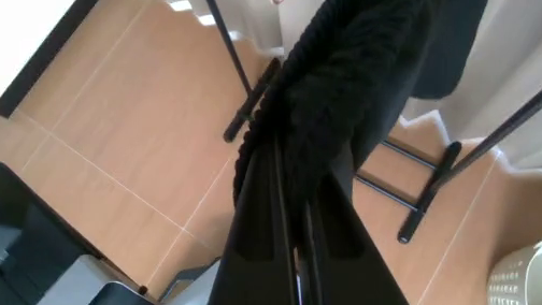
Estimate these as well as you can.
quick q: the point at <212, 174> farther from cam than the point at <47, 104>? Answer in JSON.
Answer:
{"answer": false}
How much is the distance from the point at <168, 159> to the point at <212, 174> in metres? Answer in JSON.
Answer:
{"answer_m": 0.21}
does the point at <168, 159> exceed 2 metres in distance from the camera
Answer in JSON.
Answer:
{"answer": false}
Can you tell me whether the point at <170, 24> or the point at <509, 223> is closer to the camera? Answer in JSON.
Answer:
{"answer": "point at <509, 223>"}
